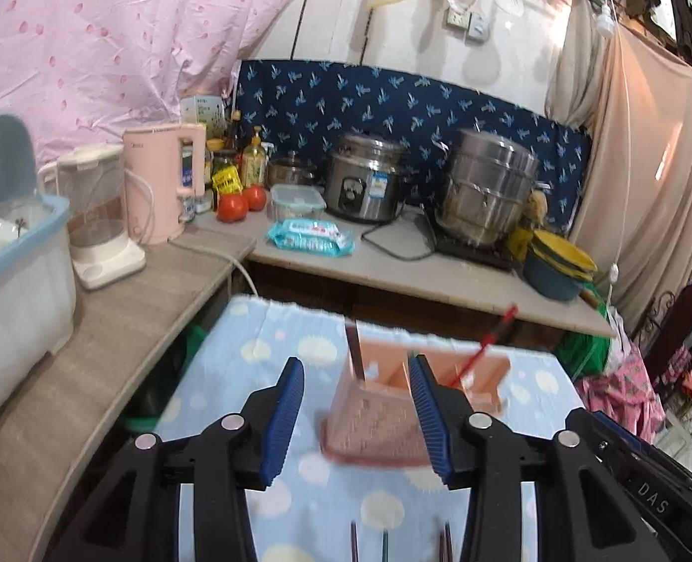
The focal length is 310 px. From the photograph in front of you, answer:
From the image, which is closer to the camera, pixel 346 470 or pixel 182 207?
pixel 346 470

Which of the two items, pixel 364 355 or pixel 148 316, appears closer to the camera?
pixel 364 355

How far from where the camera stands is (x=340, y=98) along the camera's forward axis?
3.247 feet

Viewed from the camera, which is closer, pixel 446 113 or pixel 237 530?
pixel 237 530

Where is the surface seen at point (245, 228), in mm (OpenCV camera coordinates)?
(-261, -134, 754)

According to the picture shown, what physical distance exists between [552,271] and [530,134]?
60.9cm

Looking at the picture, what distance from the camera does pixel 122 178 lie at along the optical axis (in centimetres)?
43.7

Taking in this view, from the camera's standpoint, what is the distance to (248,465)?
0.06 meters

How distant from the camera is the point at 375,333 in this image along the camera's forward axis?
1.723ft

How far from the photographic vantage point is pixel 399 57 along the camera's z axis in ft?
3.16

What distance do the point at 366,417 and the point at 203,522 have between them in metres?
0.24

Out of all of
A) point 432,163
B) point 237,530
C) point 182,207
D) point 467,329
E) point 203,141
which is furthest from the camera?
point 432,163

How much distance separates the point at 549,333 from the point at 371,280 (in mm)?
629

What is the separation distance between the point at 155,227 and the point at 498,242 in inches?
35.70

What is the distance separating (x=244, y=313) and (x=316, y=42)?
112.4 centimetres

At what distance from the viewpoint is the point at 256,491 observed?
10.00 inches

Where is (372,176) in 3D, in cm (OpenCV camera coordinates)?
(7.5, -30.0, 84.5)

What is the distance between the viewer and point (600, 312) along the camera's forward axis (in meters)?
0.76

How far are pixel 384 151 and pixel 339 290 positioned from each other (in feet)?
1.38

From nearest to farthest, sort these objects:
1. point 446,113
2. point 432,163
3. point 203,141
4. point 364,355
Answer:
1. point 364,355
2. point 203,141
3. point 446,113
4. point 432,163

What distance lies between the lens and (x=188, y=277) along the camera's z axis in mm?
487

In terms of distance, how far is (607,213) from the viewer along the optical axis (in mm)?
872

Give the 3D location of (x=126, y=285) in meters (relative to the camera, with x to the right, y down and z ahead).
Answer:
(-0.375, 0.007, 0.427)
